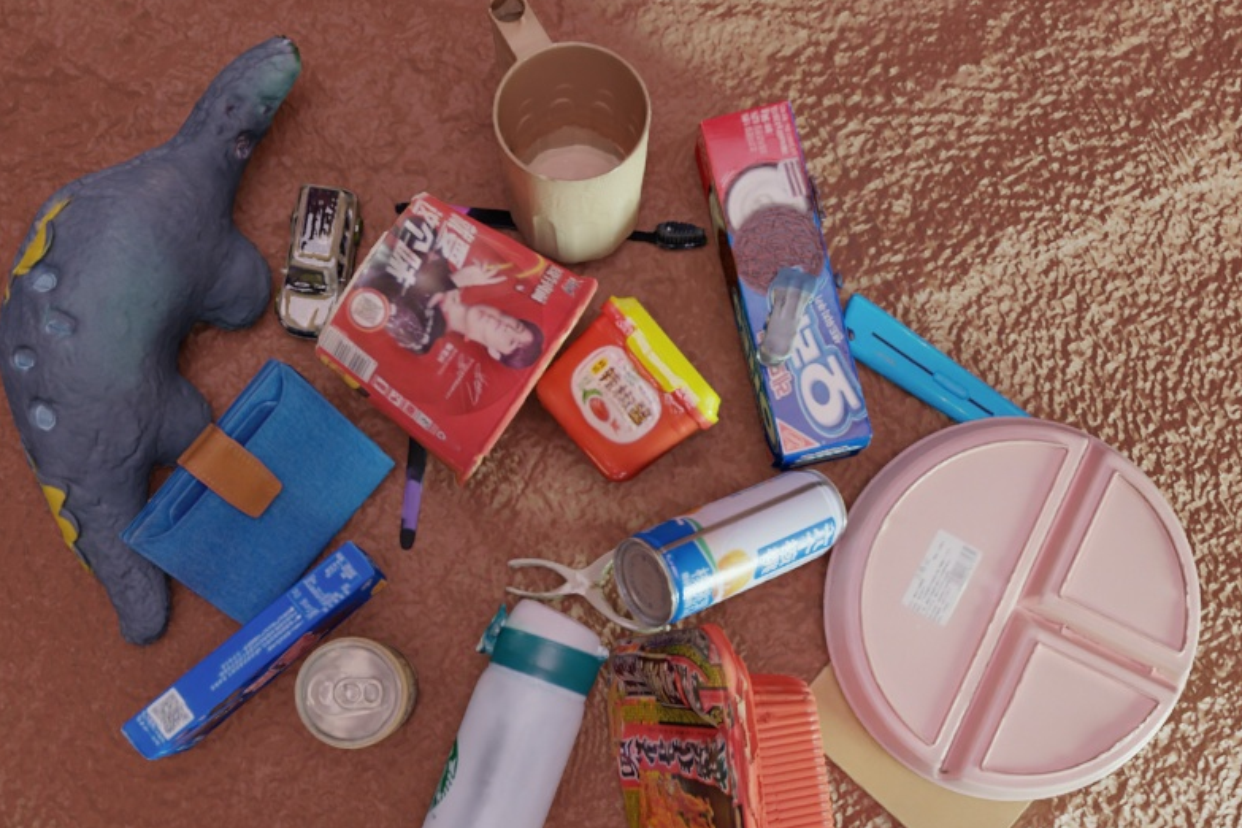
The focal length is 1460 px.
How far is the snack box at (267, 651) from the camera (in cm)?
81.4
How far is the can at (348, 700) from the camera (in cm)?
80.0
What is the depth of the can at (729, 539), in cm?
82.4
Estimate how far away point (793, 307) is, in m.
0.830
